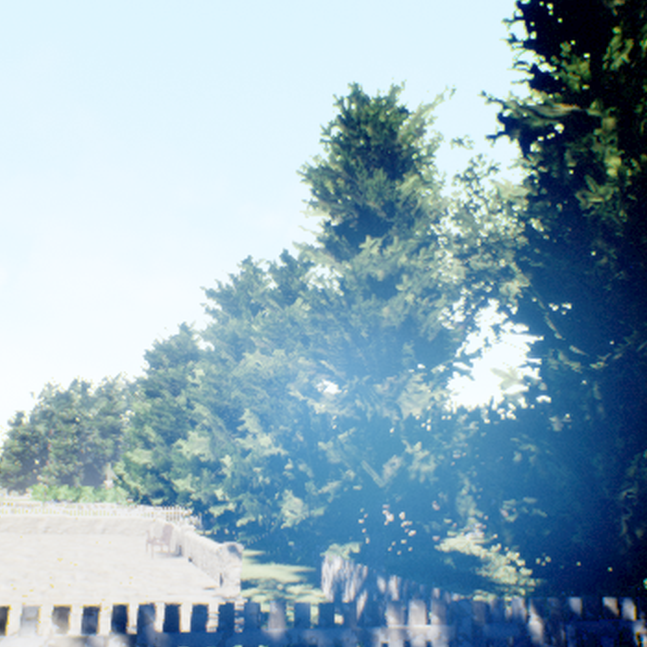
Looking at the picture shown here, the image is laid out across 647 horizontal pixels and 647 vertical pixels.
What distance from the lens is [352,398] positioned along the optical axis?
1440 centimetres

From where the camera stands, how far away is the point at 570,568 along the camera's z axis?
8.47 meters

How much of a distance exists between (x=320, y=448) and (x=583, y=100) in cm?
840

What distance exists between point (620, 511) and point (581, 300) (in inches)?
129

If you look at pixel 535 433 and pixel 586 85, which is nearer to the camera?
pixel 535 433

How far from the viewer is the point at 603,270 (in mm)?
8877

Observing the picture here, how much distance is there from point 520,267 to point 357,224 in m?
6.57

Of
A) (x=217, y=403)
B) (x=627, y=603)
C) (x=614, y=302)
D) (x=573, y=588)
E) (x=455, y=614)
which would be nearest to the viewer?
(x=455, y=614)

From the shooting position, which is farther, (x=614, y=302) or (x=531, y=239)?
(x=531, y=239)

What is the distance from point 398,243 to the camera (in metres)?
15.6

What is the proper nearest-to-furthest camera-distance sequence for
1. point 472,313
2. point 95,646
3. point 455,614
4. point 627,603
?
1. point 95,646
2. point 455,614
3. point 627,603
4. point 472,313

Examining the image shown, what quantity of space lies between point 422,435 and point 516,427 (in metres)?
5.42

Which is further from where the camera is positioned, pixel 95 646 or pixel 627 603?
pixel 627 603

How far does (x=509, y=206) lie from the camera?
10.5m

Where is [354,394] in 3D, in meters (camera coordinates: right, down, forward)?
(0.68, 1.74, 14.25)

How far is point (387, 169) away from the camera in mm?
16925

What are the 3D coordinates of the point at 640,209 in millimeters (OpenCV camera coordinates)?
(4388, -1558, 8922)

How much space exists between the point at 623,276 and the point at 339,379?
7.65 metres

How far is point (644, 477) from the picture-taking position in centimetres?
721

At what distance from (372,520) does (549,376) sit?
7308 mm

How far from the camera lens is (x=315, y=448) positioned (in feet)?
48.0

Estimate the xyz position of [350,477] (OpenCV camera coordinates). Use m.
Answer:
(0.58, 3.62, 13.70)

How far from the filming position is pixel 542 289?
9.80 metres
